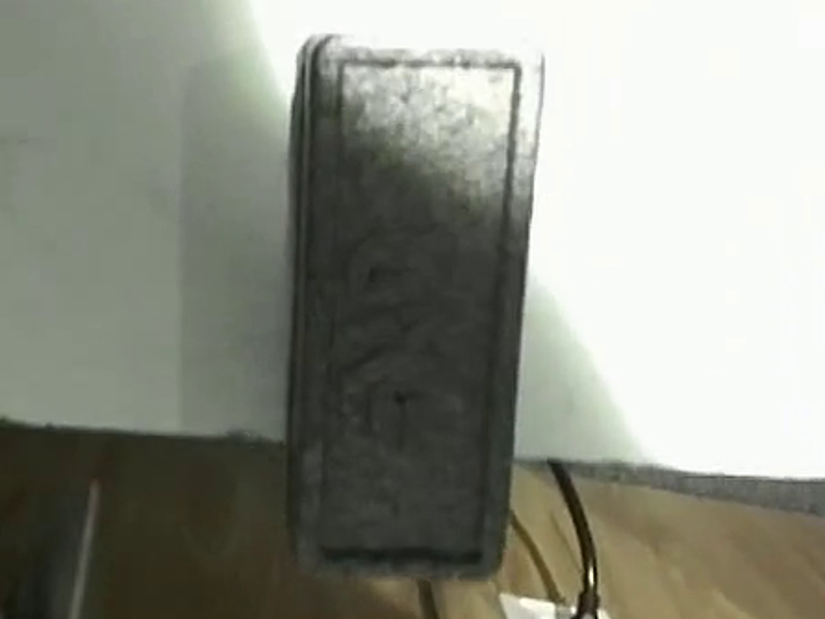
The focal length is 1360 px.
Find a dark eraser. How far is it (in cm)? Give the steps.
Pixel: (412, 117)
Edge pixels: (380, 573), (422, 50)
Apparent size = sqrt((422 - 380)^2 + (573 - 50)^2) = 525 px
Physical size ≈ 12.5 cm
Distance from the camera = focal length * physical size / apparent size = 1360 * 12.5 / 525 = 32.4 cm
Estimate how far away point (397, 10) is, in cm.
31.2
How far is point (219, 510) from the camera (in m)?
1.130
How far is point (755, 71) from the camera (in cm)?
31.0
